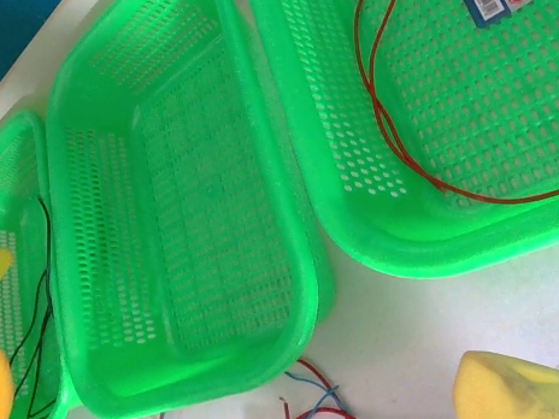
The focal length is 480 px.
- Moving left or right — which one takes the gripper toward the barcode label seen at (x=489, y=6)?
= right
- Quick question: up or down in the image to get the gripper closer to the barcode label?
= up
